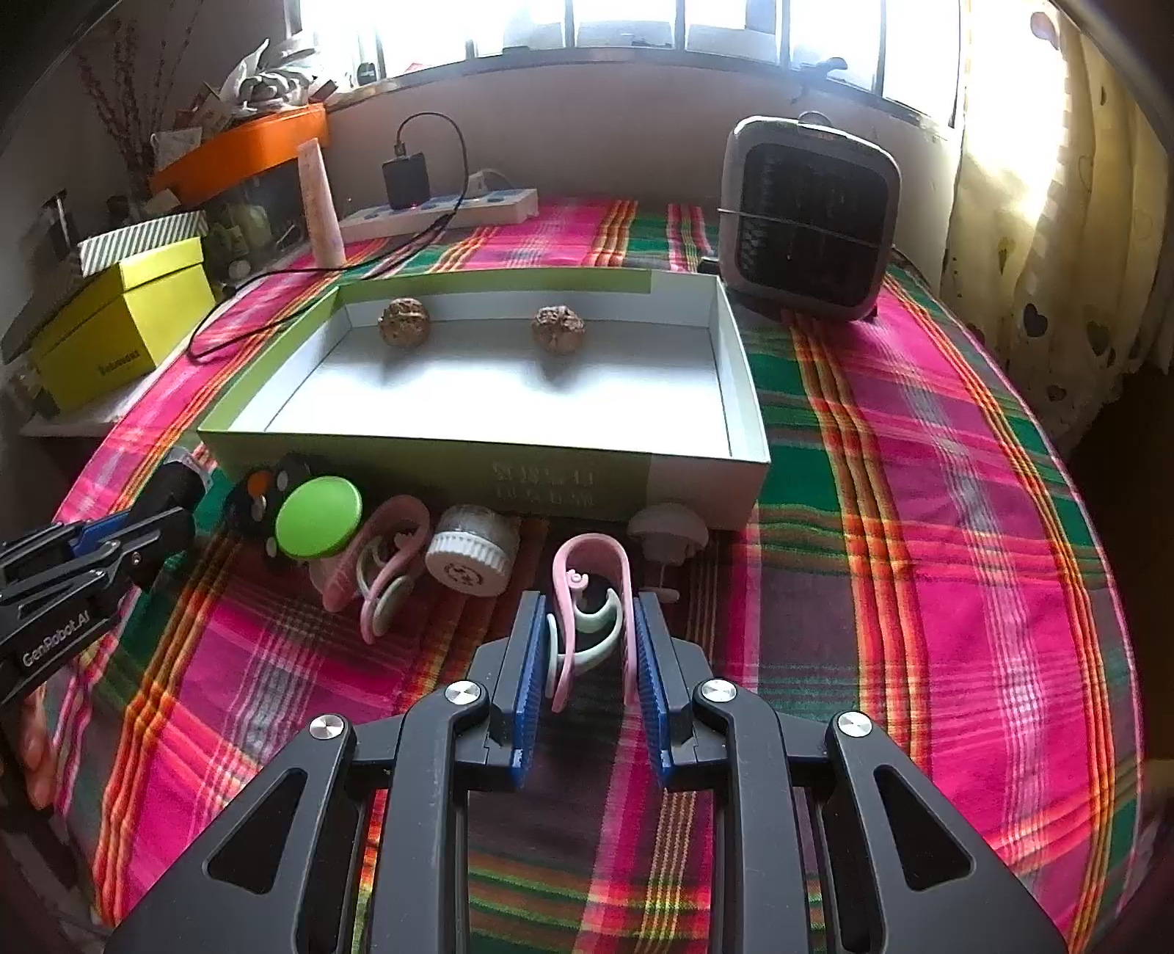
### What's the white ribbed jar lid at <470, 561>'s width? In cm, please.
2.5 centimeters

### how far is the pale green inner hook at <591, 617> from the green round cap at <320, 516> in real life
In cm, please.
9.2 centimeters

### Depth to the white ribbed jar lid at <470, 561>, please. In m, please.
0.125 meters

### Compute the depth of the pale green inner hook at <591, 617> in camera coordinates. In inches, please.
4.5 inches

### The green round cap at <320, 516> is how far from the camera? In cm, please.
12.8 centimeters

